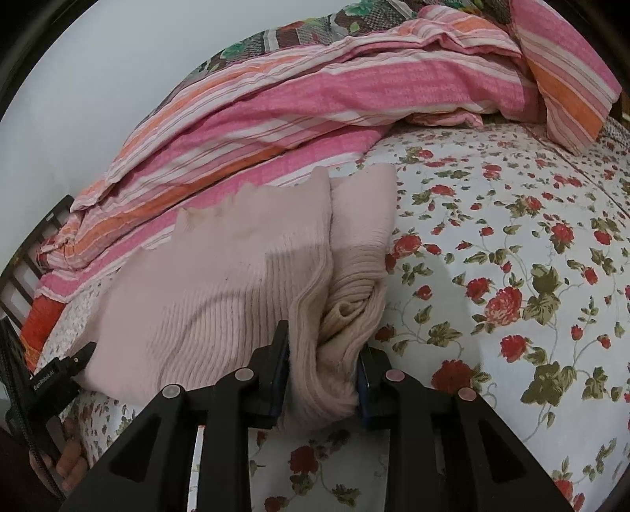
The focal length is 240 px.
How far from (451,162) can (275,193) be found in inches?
7.99

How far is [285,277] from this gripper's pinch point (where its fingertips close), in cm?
3.7

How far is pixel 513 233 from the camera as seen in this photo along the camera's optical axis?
0.114 m

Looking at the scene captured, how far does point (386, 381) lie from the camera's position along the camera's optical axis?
75 millimetres

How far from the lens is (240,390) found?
0.228ft

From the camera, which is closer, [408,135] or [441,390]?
[441,390]

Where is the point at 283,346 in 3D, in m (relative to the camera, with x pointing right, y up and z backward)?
(-0.015, -0.032, -0.096)

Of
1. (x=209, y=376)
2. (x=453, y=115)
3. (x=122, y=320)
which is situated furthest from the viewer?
(x=453, y=115)

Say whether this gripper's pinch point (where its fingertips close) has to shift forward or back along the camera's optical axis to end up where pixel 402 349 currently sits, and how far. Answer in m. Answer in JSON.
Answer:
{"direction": "back", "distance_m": 0.033}

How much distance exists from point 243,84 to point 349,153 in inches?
7.66

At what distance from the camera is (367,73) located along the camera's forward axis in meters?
0.242

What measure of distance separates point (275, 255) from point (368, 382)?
9.5 cm

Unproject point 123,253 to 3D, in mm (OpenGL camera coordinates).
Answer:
(-431, 31, -403)

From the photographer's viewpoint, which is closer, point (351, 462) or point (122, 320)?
point (351, 462)

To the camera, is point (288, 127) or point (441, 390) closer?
point (441, 390)

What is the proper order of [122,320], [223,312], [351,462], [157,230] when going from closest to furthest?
[351,462] < [223,312] < [122,320] < [157,230]

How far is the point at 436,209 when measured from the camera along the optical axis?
0.163 metres

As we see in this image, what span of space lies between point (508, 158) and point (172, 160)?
48.4cm

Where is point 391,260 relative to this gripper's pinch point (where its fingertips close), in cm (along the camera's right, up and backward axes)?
(4.2, 4.1, -1.1)

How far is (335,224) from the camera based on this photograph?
15.1cm

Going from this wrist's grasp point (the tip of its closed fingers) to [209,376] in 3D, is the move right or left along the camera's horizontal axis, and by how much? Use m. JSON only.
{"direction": "left", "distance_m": 0.059}

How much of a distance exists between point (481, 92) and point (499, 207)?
0.255m

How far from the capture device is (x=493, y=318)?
3.43 inches

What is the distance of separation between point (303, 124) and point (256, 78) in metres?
0.107

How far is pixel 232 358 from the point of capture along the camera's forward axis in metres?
0.115

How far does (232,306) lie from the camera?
13.2cm

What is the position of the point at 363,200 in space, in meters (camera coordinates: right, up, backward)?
(0.031, 0.047, -0.164)
